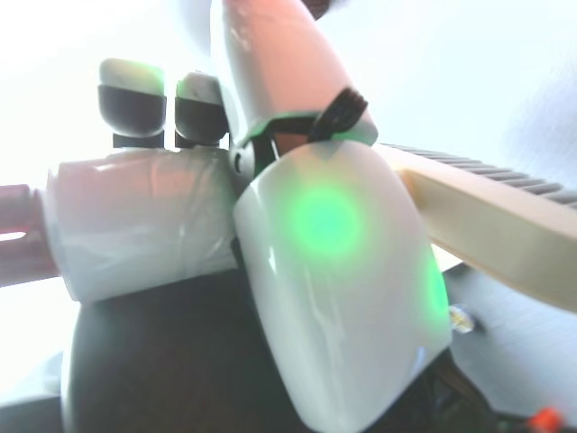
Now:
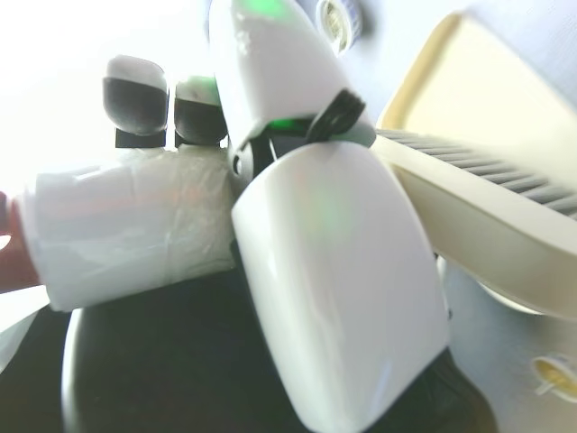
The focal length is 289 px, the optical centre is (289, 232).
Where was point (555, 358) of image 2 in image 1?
[459, 304]
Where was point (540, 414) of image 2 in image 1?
[467, 346]
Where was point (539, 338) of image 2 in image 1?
[451, 294]
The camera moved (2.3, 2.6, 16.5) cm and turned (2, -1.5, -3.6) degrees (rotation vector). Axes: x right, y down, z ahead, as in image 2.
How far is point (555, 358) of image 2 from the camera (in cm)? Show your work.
In image 1: (459, 304)
Lens distortion: too large to triangulate
Estimated depth ≈ 22.3 cm
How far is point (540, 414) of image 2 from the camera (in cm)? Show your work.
In image 1: (467, 346)
Lens distortion: too large to triangulate
Estimated depth ≈ 30.0 cm
